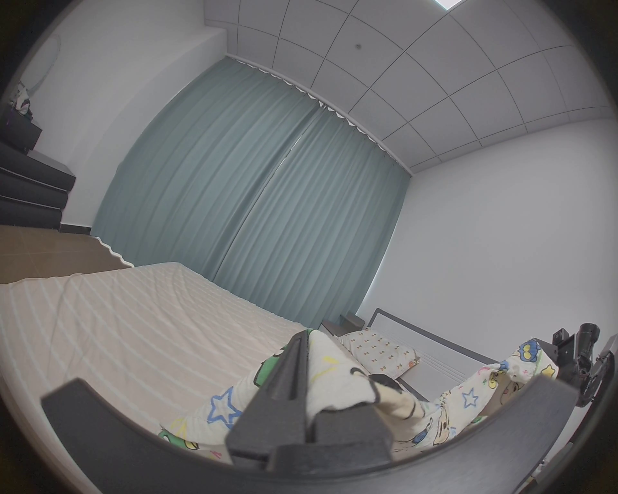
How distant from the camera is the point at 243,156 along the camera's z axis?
1551mm

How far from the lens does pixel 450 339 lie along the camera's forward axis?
0.852m

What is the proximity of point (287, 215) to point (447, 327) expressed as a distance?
5.692ft

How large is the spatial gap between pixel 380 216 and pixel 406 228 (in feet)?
1.210

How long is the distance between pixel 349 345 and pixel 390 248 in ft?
4.356

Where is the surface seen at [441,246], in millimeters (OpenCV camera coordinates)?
(1284, -3, 1334)

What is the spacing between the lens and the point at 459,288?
0.993 meters

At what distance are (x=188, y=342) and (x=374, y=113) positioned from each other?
2.698 meters

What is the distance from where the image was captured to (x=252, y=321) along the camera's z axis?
1.026 m

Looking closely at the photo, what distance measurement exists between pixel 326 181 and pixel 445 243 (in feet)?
4.653

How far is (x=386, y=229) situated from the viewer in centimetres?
212.6

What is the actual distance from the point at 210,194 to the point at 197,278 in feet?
2.714

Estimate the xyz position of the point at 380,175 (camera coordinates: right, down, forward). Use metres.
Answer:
(1.009, -0.986, 2.096)

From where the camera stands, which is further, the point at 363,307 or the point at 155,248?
the point at 363,307

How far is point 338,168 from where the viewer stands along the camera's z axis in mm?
1900

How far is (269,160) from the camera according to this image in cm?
163.3

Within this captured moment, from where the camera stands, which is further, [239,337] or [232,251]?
[232,251]

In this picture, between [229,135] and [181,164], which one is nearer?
[181,164]

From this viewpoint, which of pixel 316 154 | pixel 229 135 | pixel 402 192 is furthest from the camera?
pixel 402 192

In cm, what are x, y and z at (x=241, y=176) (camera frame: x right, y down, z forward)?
(-67.2, -71.3, 155.4)

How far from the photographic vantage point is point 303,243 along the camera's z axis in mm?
1780

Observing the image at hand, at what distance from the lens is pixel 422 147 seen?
1.733 m

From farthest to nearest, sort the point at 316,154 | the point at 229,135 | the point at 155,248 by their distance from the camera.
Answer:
the point at 316,154 → the point at 229,135 → the point at 155,248
